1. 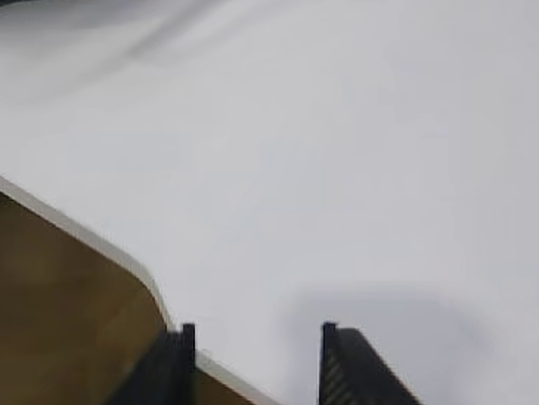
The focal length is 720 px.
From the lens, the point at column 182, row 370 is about 4.0 in away.
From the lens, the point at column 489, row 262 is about 15.5 in away.
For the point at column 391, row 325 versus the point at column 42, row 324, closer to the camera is the point at column 391, row 325.
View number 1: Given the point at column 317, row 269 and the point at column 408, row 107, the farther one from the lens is the point at column 408, row 107.
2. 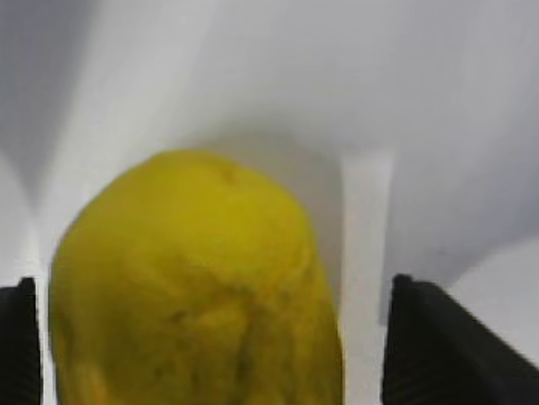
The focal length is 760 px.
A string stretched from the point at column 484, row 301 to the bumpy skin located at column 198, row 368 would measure 2.3 in.
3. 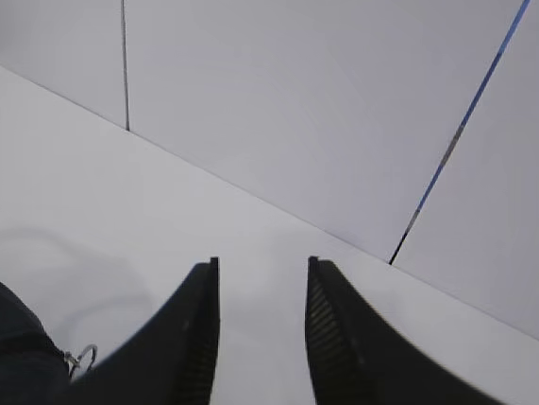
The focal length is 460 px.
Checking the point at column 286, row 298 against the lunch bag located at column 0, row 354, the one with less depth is the lunch bag located at column 0, row 354.
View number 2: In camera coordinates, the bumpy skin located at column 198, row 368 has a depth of 4.2 in.
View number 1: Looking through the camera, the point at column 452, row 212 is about 16.3 in away.
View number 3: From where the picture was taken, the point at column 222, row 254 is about 20.1 in away.
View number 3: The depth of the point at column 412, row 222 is 19.3 in.
